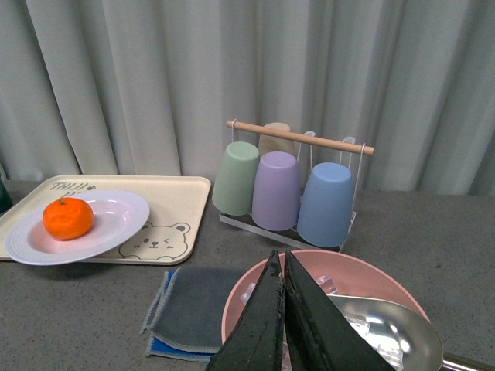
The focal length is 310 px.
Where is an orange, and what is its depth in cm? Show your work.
Location: (67, 218)
Endpoints: (58, 200), (77, 238)
Apparent span = √((77 - 58)² + (238 - 200)²) = 42 px
Actual span ≈ 7.3 cm
Distance = focal length · actual span / apparent span = 310 · 7.3 / 42 = 53.9 cm
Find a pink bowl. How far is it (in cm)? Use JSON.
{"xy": [371, 281], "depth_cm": 34.9}
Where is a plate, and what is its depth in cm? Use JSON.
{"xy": [117, 221], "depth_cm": 57.0}
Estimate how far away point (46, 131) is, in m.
0.655
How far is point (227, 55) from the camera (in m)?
0.551
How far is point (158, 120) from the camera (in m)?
0.632
